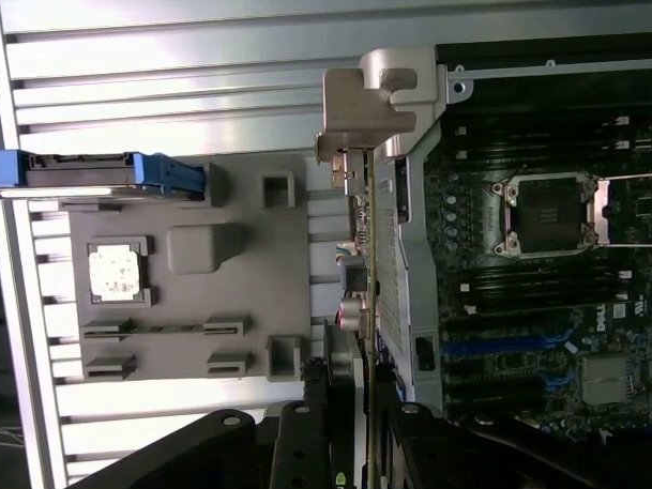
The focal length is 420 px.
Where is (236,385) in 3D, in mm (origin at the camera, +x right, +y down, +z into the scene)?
(-88, 138, 409)

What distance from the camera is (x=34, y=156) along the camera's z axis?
236 mm

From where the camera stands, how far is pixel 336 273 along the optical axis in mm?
403

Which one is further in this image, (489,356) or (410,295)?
(489,356)

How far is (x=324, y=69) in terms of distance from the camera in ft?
1.263

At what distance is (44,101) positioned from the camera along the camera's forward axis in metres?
0.387

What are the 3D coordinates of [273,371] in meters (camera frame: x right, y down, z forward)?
(-0.046, 0.113, 0.370)

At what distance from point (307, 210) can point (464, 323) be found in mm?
179

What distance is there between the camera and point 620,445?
0.399 metres

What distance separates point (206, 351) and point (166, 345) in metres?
0.038

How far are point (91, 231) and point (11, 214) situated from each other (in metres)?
0.082

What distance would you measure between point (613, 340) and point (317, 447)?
16.30 inches

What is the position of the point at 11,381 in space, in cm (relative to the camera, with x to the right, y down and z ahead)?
(-98.3, 42.8, 129.4)

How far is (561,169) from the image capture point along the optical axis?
379 millimetres

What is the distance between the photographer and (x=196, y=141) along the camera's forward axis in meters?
0.390

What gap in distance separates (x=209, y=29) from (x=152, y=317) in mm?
270

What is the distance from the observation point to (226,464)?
9.7cm

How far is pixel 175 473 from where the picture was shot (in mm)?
86

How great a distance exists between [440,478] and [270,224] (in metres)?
0.328
